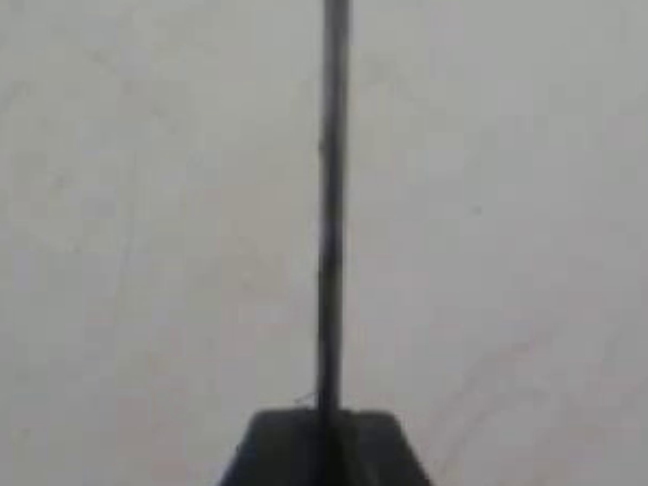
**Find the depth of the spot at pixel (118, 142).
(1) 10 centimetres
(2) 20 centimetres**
(2)

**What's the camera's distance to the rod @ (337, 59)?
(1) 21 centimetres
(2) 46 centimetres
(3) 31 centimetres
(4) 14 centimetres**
(1)

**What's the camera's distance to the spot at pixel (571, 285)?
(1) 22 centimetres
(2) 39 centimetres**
(1)

